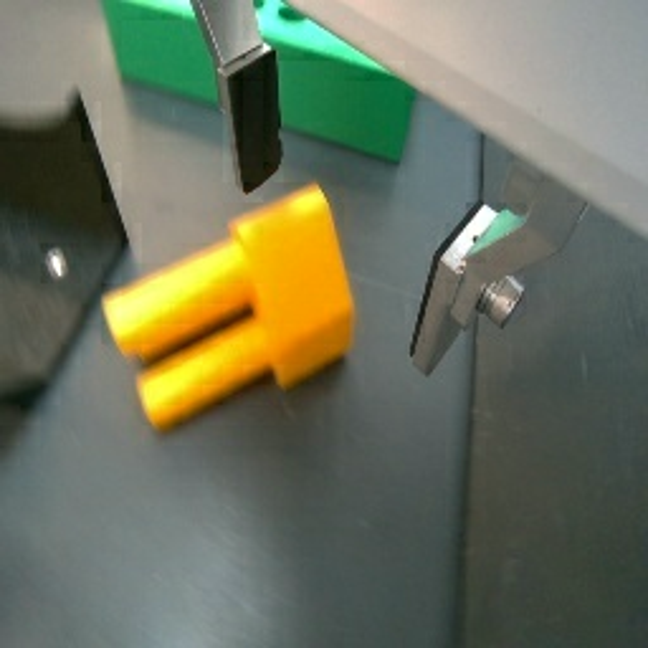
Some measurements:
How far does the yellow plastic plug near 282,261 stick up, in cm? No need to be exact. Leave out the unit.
6

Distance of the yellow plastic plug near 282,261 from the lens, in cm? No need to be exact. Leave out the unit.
17

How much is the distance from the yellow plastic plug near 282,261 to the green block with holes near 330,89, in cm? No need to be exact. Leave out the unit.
14

